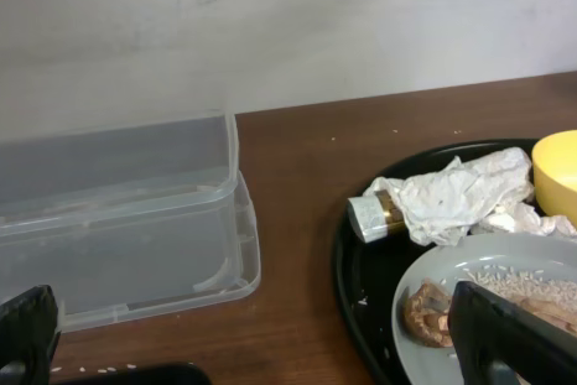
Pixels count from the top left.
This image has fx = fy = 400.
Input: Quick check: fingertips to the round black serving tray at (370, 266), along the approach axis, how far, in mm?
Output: 183 mm
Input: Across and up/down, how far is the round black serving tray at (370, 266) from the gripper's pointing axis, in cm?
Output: 9.1 cm right, 14.4 cm down
